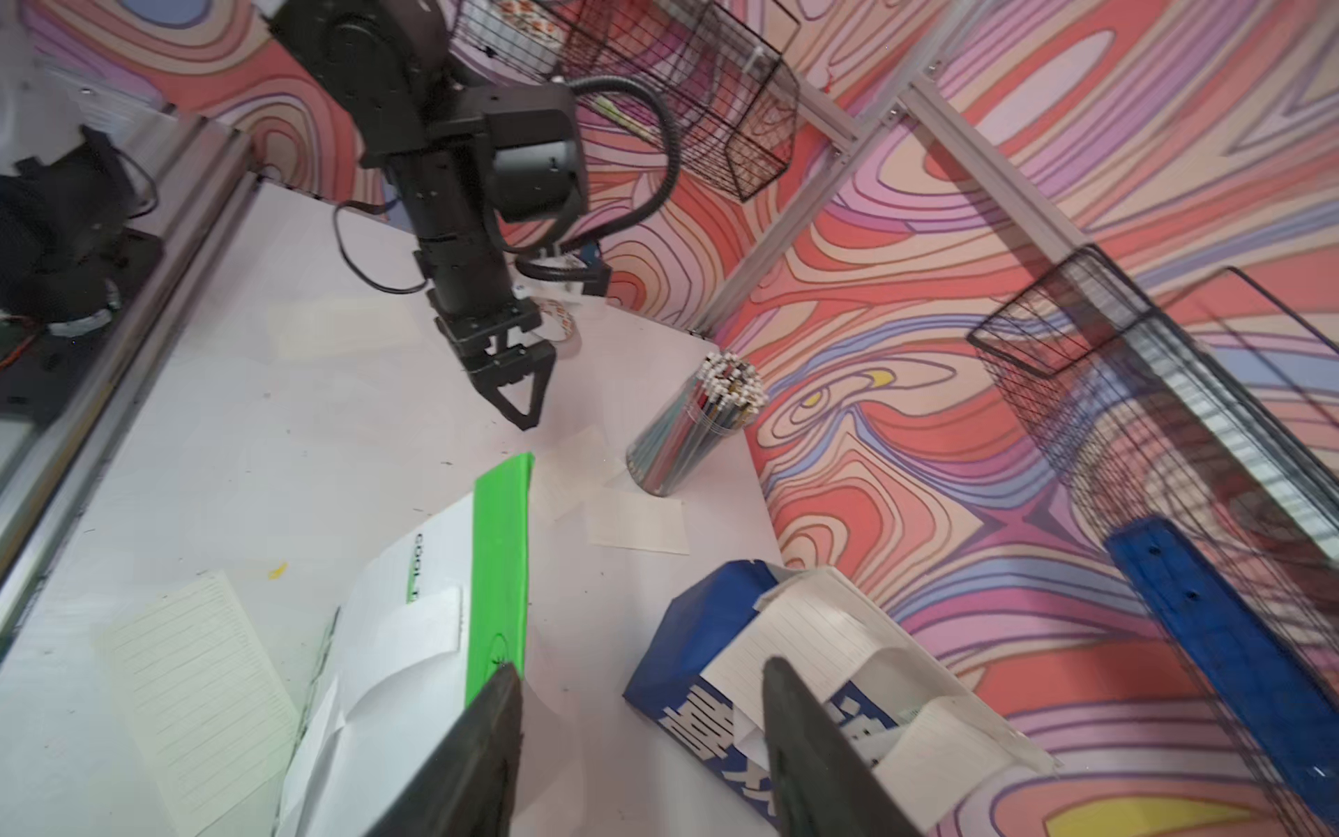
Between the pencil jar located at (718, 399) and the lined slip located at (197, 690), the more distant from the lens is the pencil jar.
